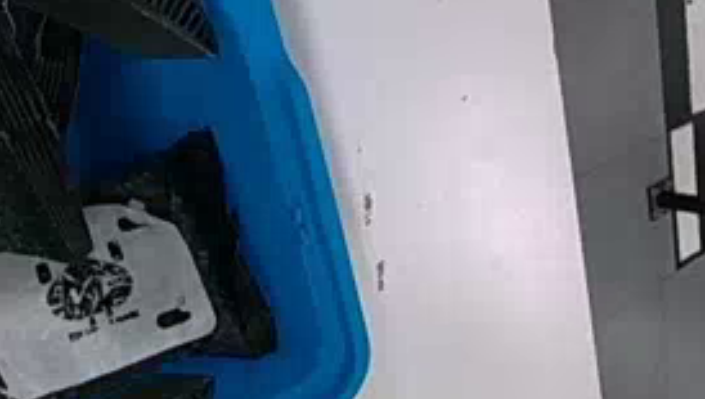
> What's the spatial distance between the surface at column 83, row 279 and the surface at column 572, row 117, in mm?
1325 millimetres
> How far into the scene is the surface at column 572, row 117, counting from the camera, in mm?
1333 millimetres
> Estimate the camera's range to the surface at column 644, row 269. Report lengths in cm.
153.0 centimetres
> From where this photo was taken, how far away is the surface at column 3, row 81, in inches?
6.8 inches
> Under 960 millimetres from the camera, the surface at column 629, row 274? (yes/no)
no
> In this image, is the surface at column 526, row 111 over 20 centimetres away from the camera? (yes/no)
yes
